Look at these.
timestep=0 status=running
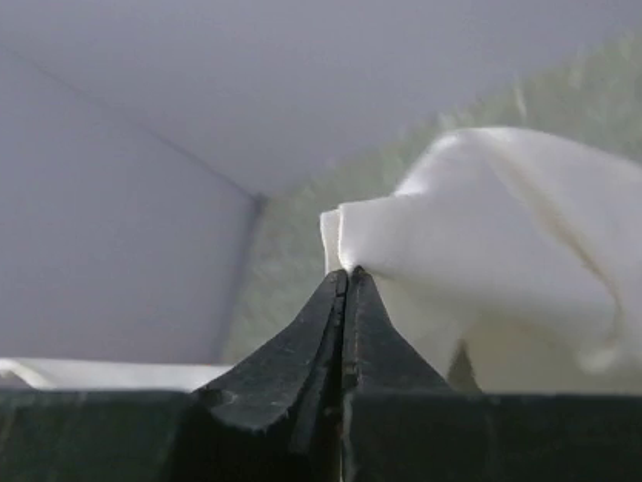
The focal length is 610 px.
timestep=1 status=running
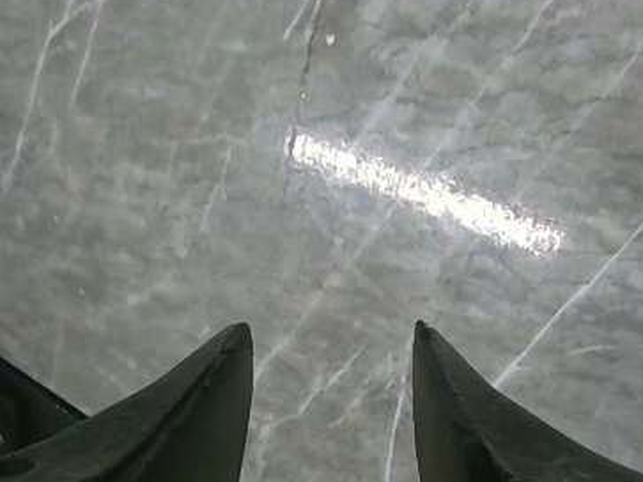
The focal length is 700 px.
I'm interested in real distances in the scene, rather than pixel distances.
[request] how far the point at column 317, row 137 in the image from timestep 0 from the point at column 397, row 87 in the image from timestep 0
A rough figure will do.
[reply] about 7 inches
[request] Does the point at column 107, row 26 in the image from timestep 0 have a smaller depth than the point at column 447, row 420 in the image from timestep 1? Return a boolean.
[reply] false
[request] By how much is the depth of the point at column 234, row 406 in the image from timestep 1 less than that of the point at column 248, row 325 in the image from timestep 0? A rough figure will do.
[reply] 33 inches
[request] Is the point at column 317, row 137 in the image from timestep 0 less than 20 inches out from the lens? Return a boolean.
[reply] false
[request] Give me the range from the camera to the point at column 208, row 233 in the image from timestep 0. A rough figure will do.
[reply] about 43 inches
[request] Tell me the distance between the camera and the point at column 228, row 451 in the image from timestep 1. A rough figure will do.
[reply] about 5 inches
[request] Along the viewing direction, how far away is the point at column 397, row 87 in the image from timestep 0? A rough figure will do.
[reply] about 32 inches
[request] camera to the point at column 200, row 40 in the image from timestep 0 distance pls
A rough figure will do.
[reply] about 32 inches
